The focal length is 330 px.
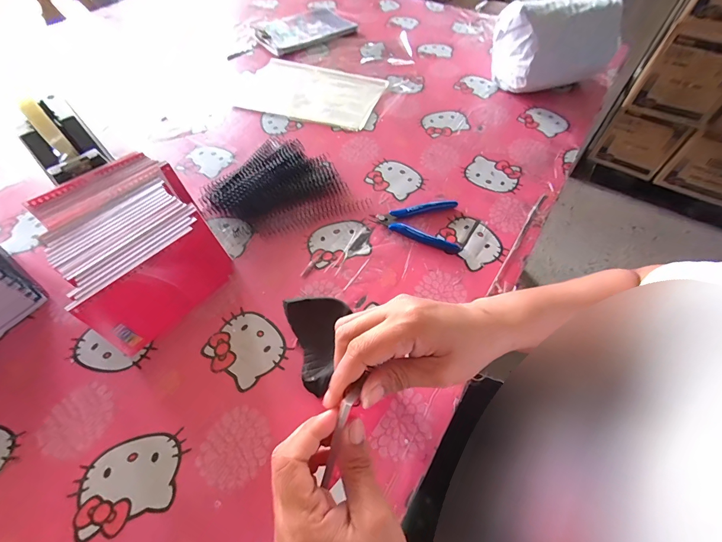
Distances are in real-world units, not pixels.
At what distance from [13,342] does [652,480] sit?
626mm

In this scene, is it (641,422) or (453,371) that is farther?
(641,422)

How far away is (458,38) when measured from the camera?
77.1cm

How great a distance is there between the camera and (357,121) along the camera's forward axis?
59.3cm

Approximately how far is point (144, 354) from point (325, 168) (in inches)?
13.22

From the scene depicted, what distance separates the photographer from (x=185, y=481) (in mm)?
297

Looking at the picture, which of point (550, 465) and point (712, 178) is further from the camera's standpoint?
point (712, 178)

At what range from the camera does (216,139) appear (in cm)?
56.3

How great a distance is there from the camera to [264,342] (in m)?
0.37

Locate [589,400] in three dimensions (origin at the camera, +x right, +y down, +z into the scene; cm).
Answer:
(20.3, 11.5, 29.7)

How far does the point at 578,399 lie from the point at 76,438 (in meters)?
0.47

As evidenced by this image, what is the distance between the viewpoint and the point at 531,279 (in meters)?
1.42

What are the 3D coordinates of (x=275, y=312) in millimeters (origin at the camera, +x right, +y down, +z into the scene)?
(-99, 48, 388)

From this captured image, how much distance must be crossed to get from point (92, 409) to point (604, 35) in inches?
38.88

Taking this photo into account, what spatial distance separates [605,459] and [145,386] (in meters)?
0.43

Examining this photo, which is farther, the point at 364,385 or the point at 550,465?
the point at 550,465

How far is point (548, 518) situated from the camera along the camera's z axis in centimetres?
28.2

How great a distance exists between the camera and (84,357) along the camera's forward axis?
359mm

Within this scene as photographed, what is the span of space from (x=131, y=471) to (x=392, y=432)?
238 millimetres

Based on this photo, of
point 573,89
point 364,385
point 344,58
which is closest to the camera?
point 364,385

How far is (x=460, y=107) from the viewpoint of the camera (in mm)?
618

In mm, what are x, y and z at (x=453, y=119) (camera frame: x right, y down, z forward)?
(163, -269, 593)

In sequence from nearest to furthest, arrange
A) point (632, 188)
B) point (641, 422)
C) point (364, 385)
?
1. point (364, 385)
2. point (641, 422)
3. point (632, 188)
